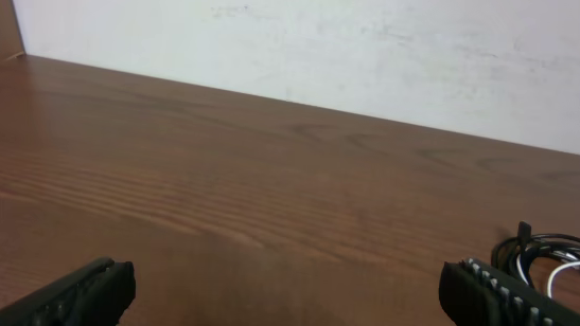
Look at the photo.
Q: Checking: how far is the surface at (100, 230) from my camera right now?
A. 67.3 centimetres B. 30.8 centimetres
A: B.
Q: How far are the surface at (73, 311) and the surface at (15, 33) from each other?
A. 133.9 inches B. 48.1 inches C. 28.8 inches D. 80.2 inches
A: C.
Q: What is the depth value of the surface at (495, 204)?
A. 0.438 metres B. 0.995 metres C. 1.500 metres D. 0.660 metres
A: A.
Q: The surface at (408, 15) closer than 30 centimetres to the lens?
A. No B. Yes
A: A.
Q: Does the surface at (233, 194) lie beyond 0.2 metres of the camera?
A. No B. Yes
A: B.
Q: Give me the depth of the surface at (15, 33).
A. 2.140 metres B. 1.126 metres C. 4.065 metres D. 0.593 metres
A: D.
